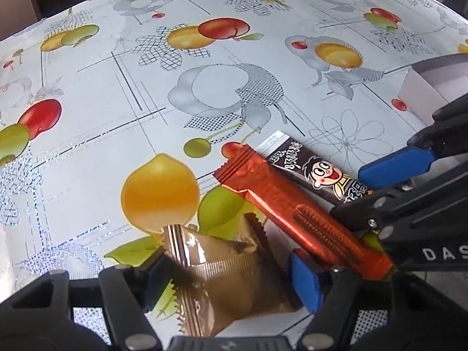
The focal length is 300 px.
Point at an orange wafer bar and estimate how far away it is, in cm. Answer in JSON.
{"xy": [299, 214], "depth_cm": 17.0}
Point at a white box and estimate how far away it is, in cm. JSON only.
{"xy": [440, 82], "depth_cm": 26.8}
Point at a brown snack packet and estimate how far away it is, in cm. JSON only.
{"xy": [226, 272], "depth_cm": 12.8}
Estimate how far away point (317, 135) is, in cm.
22.6
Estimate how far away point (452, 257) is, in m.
0.076
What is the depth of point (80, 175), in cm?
20.5
